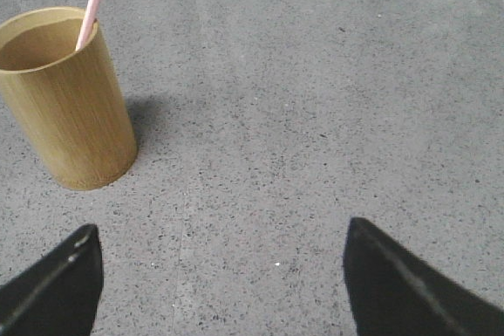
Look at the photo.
Lengthwise, the bamboo cup comes in at around 14 centimeters.
The bamboo cup is roughly 8 centimeters across.
